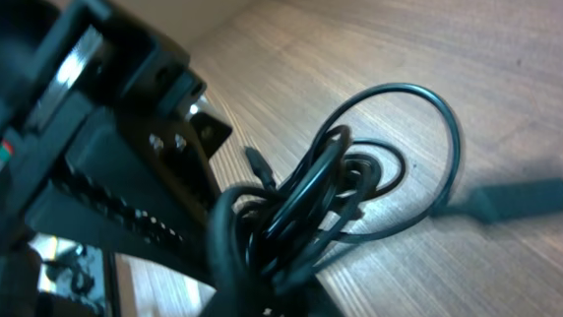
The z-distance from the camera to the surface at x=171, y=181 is 4 in.
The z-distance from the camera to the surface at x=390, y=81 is 16 in.
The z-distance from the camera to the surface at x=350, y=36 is 19 in.
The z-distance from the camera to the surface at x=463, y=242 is 10 in.
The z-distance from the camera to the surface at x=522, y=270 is 9 in.
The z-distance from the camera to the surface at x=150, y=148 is 4 in.
